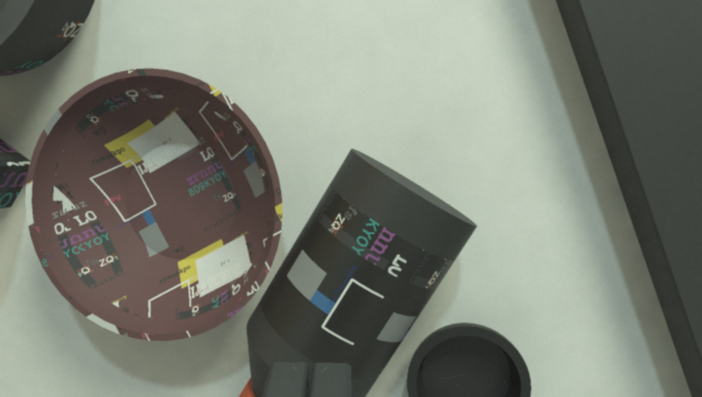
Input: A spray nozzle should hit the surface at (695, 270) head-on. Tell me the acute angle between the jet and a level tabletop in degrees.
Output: 90
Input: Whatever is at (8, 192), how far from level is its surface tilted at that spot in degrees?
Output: 90
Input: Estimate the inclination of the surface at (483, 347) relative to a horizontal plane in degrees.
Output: 0
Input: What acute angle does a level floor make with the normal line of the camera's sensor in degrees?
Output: 81
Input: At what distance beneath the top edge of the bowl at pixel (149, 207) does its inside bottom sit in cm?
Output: 2.6
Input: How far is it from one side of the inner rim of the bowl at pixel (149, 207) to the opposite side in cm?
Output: 10.4
